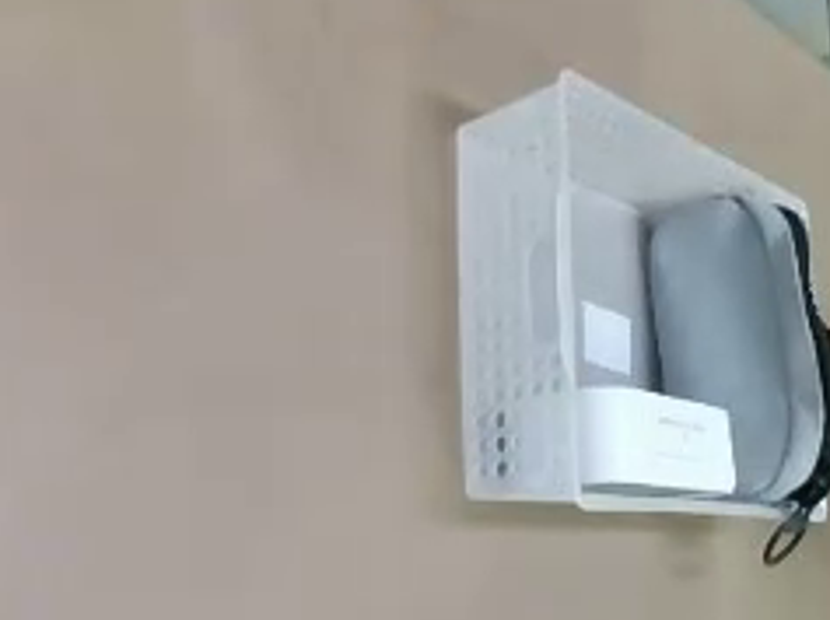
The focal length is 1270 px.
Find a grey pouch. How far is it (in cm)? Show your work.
Pixel: (747, 348)
Opposite edges: (686, 203), (821, 499)
Apparent size = √((821 - 686)² + (499 - 203)²) = 325 px
True size ≈ 20.0 cm
Depth = focal length × true size / apparent size = 1270 × 20.0 / 325 = 78.2 cm
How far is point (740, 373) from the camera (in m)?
0.754
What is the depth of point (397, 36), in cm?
60.3
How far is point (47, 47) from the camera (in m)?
0.434
